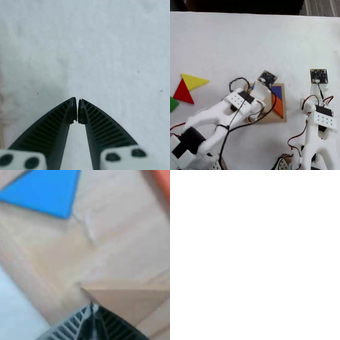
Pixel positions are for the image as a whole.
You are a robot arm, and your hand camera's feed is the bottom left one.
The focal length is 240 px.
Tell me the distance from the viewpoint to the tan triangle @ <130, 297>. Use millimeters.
119
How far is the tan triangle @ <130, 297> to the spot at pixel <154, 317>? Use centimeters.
1.8
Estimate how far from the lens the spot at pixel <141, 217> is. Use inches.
4.3
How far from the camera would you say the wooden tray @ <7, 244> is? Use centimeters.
11.6
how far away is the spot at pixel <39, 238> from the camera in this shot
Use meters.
0.115
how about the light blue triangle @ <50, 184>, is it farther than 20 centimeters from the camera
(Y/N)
N
